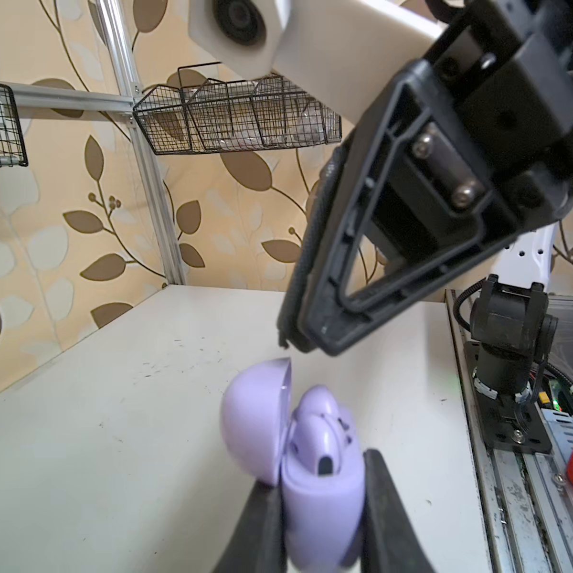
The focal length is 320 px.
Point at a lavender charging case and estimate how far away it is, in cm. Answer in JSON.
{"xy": [298, 450], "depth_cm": 8.0}
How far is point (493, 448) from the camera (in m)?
0.366
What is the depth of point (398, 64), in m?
0.121
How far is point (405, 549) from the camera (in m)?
0.061
